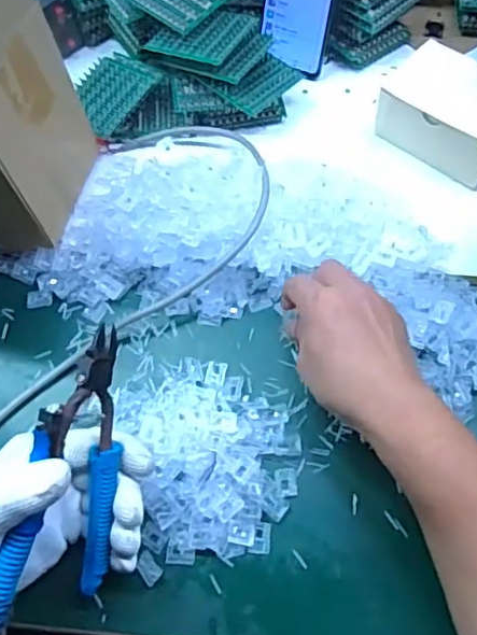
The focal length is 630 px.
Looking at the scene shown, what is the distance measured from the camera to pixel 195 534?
47.3 cm

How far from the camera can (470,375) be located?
1.658 feet

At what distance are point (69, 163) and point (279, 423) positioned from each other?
306 millimetres

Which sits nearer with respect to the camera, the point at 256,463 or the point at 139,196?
the point at 256,463

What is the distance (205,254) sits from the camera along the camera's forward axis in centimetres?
55.5

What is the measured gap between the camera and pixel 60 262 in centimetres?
57.9

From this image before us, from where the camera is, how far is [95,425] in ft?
1.42

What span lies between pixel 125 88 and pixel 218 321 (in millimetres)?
269

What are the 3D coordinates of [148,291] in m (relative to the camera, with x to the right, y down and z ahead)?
(-0.080, -0.024, 0.565)

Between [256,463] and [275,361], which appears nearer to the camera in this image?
[256,463]

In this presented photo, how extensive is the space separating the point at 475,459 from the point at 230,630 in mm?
207

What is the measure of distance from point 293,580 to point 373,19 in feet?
1.73

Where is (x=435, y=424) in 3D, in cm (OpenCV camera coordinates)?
(13.1, 7.1, 41.9)

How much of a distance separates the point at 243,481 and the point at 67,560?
0.14 m

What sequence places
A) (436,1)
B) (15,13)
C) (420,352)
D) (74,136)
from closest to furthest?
(15,13), (420,352), (74,136), (436,1)

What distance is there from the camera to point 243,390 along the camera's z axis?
0.52 meters

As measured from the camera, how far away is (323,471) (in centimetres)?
49.7

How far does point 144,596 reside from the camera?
466mm

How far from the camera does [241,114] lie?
627 mm

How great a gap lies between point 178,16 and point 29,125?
20.4cm

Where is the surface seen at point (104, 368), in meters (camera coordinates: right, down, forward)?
(-0.087, 0.033, 0.420)

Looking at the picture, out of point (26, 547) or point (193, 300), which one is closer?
point (26, 547)

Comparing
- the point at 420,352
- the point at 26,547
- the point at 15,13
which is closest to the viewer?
the point at 26,547
